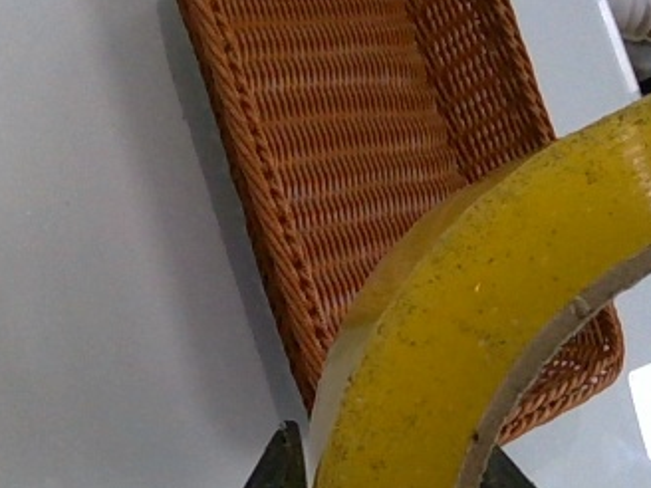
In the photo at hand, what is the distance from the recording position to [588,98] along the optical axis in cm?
70.3

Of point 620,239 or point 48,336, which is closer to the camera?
point 620,239

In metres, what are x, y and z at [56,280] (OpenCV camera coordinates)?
(-0.125, 0.017, 0.365)

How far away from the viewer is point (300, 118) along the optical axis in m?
0.467

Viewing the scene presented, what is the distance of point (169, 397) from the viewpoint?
0.376 metres

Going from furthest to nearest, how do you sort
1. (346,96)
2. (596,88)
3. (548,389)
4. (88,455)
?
(596,88)
(346,96)
(548,389)
(88,455)

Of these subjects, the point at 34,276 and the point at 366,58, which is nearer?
the point at 34,276

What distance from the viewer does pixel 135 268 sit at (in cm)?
38.9

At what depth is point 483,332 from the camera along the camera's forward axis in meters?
0.083

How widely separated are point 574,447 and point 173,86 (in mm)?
351

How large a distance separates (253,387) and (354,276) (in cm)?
9.0

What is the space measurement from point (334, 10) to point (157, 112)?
0.501ft

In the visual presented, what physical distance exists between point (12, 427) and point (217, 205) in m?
0.158

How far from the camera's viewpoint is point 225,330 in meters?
0.406

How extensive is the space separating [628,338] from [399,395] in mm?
582

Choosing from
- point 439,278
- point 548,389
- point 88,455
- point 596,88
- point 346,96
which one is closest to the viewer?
point 439,278

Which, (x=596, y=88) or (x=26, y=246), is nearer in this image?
(x=26, y=246)

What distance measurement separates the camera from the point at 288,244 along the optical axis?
39.4cm

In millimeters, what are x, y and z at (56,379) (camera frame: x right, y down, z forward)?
(-121, 61, 349)

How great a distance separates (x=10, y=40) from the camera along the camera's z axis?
0.392 metres

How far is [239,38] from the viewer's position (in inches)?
18.16

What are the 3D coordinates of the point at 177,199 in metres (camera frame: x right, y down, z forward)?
(-0.078, -0.023, 0.416)

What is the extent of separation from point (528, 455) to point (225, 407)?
22.0 cm
